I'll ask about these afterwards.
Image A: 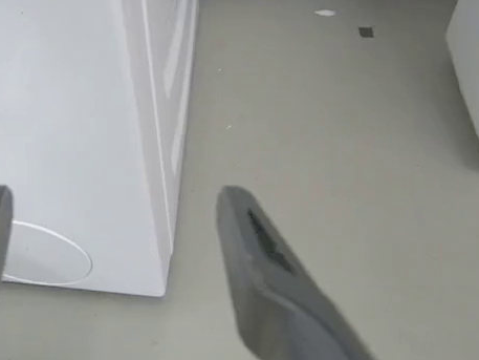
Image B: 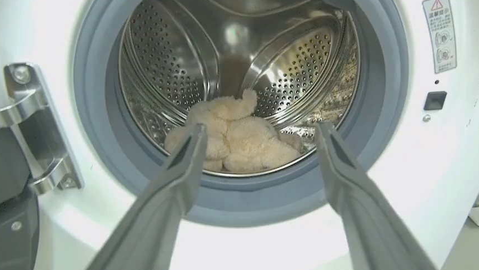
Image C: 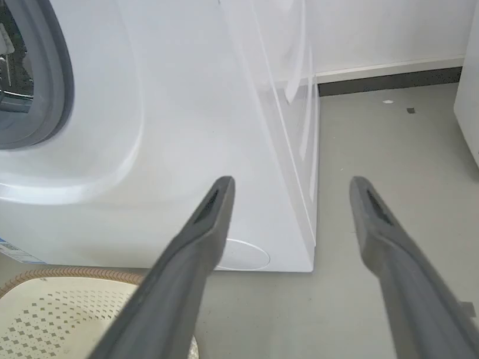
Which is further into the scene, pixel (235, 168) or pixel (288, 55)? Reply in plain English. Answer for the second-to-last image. Pixel (288, 55).
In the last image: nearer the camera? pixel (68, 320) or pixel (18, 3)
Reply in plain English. pixel (18, 3)
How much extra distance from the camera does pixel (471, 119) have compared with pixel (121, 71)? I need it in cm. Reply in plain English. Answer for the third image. 21.9 cm more distance.
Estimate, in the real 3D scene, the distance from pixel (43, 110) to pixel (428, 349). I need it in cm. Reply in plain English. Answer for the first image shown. My estimate is 38.1 cm.
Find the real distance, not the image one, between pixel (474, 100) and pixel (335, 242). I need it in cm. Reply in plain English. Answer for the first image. Looks like 21.5 cm.
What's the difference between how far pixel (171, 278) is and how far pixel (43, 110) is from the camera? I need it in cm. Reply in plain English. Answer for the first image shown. Pixel (171, 278) is 23.1 cm farther back.
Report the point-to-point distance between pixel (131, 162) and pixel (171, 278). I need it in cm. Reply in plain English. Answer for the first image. Close to 22.3 cm.
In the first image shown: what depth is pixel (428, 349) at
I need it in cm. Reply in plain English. Approximately 48.1 cm.
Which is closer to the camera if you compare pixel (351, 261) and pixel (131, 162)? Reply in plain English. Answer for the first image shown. Pixel (131, 162) is closer.
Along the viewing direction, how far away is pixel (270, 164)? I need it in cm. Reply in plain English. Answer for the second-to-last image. Estimated at 51.6 cm.
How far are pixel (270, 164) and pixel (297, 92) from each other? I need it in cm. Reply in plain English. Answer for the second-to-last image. Best guess: 27.3 cm.
